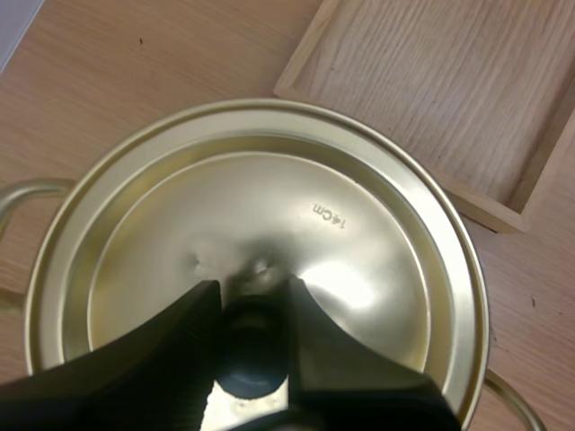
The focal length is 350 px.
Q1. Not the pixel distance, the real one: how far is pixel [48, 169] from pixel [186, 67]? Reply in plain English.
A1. Somewhere around 10.0 centimeters.

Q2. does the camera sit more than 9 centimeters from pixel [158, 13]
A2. yes

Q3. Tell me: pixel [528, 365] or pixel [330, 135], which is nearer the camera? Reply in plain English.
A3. Closer: pixel [330, 135]

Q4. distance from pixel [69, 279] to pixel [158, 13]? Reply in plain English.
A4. It's about 16.6 centimeters.

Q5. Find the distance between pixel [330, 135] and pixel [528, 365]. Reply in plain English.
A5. Estimated: 19.9 centimeters.

